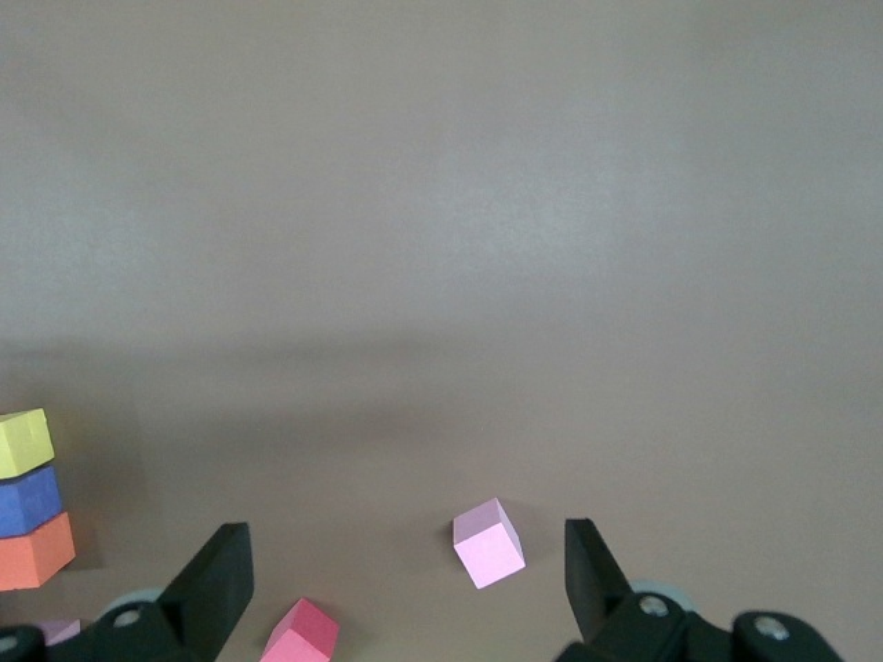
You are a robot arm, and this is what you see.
If you kept only the pixel columns with index above width / 2, would the yellow block at pixel (x=25, y=444) still be visible?
(A) yes
(B) no
B
To grab the yellow block at pixel (x=25, y=444) from the side while staying clear of the pink block at pixel (x=305, y=635), approach from its right or left side, camera's view?
(A) left
(B) right
A
From the camera's view, which side of the pink block at pixel (x=305, y=635) faces away from the pink cube at pixel (x=486, y=538), left or right, so a sideways reach there won't hit the pink cube at pixel (x=486, y=538)?
(A) right
(B) left
B
